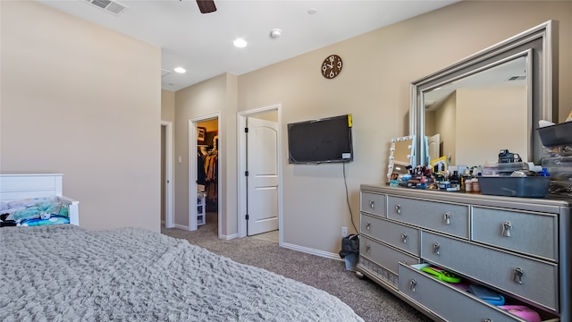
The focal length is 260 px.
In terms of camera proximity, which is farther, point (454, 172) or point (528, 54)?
point (454, 172)

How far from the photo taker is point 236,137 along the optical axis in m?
4.03

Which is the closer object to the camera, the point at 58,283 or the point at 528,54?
the point at 58,283

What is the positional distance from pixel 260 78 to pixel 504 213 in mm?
3268

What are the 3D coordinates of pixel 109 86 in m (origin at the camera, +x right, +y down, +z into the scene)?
(-1.86, -0.78, 2.70)

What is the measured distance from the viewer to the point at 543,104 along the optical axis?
1.51 meters

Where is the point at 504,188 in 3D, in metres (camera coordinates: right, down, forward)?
(1.17, 0.15, 1.37)

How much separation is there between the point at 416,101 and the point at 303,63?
1537 millimetres

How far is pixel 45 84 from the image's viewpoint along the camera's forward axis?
2.30 metres

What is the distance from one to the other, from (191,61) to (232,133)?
3.78ft

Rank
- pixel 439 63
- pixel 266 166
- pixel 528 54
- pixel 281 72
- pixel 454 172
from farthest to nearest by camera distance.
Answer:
1. pixel 266 166
2. pixel 281 72
3. pixel 439 63
4. pixel 454 172
5. pixel 528 54

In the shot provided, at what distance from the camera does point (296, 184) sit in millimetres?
3420

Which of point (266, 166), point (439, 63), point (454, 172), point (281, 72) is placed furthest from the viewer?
point (266, 166)

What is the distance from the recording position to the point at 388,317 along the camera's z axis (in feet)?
5.98

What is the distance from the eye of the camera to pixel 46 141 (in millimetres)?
2301

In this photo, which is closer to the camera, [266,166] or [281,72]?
[281,72]

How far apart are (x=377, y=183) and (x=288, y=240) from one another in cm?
149

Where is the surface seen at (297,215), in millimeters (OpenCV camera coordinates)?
(148, 716, 3398)

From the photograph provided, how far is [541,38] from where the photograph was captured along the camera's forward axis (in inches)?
59.9

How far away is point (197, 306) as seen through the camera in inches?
25.0

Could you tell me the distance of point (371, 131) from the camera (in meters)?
2.78

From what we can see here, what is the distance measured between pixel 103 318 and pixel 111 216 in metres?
2.56

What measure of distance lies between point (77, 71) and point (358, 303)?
10.8 ft
